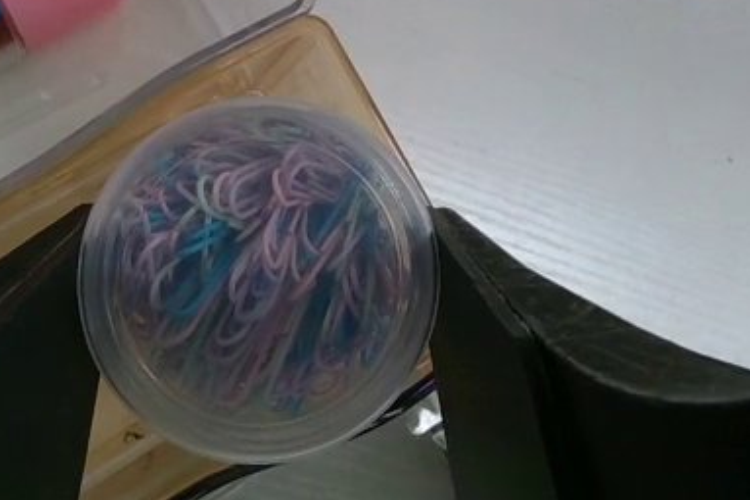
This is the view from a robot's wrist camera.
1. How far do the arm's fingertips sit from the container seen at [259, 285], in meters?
0.027
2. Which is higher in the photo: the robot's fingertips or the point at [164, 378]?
the robot's fingertips
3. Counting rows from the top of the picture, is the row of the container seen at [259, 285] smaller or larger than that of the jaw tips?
larger
